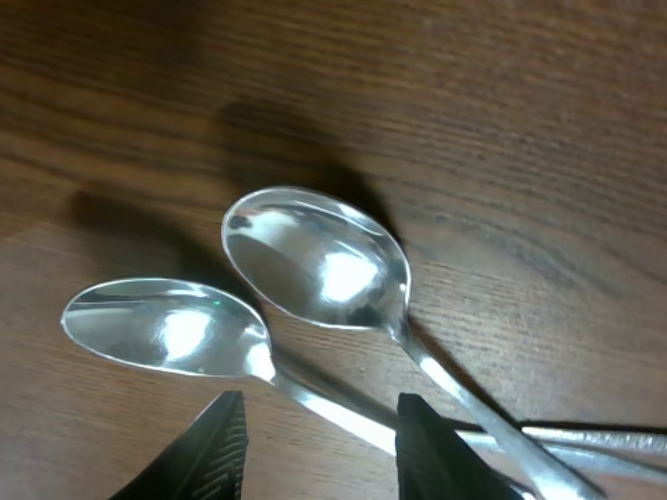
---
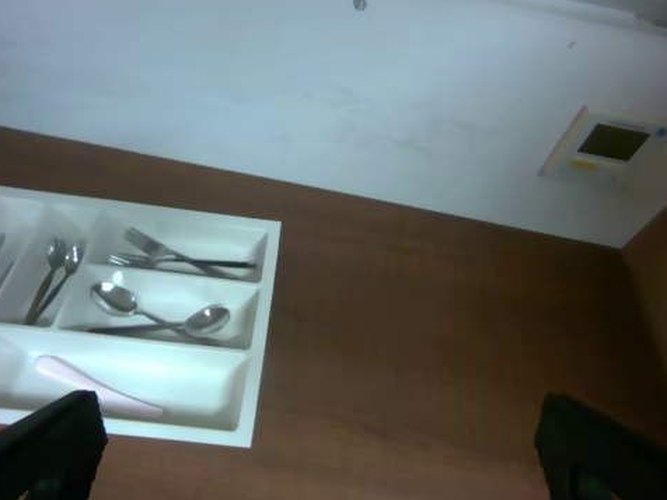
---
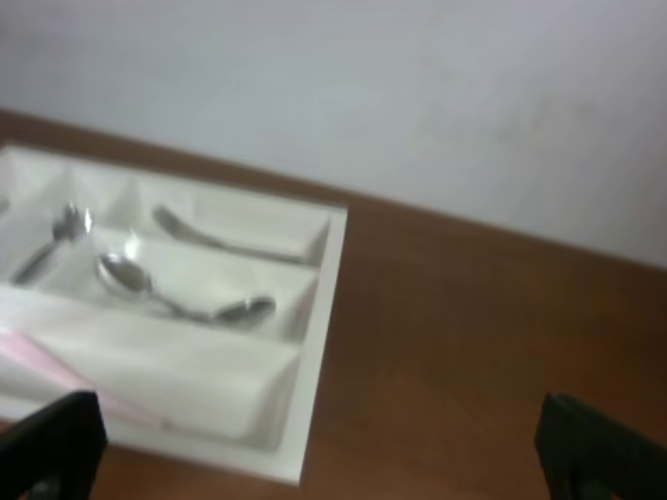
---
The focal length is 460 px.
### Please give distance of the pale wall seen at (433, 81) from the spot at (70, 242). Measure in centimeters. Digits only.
48.1

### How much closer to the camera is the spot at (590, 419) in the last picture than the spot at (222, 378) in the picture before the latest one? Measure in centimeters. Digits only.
50.5

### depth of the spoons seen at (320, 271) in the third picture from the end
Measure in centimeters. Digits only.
13.9

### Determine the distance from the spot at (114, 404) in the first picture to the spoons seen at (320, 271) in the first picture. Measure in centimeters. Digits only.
10.5

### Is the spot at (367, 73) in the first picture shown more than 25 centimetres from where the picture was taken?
nope

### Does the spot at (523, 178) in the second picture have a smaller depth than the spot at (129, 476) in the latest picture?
nope

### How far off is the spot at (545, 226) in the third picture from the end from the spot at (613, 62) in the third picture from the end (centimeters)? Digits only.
4.5

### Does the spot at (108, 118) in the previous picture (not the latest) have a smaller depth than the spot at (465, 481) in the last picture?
nope

